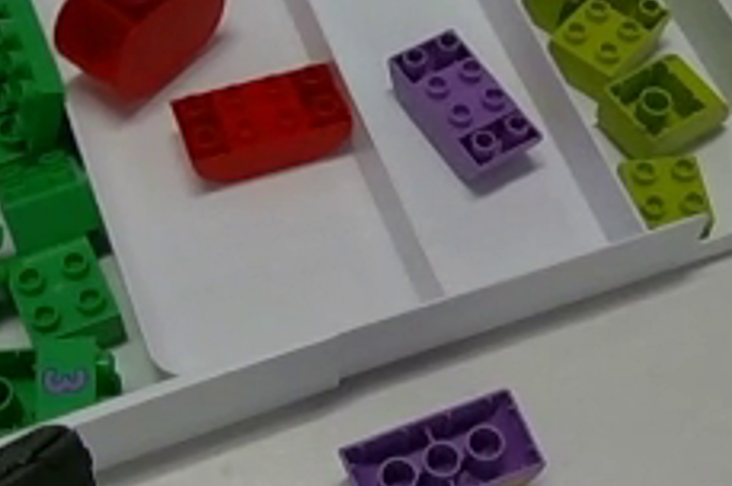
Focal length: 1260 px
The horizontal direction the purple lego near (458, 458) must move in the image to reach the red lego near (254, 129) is left.
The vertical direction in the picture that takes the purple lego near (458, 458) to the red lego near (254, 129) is up.
